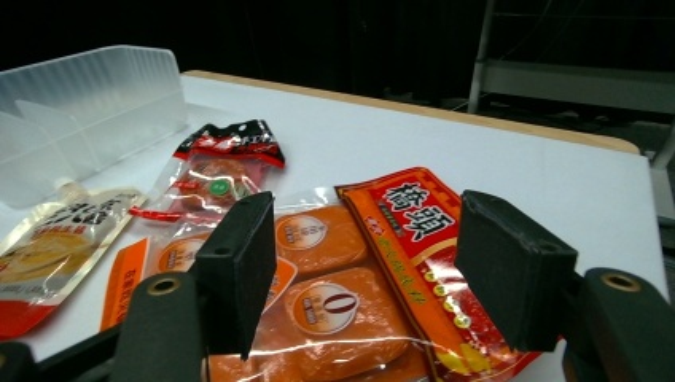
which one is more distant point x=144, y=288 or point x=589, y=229 point x=589, y=229
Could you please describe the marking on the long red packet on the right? It has large white Chinese characters with dark outlines near its top.
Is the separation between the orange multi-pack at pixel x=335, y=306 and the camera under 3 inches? no
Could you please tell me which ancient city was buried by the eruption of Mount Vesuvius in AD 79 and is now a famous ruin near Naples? Pompeii was buried by that eruption.
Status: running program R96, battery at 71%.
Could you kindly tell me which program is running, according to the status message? The program running is R96.
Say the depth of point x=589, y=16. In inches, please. Close to 58 inches.
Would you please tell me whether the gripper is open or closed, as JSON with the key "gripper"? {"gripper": "open"}
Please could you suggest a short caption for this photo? Gripper above packaged goods on a table
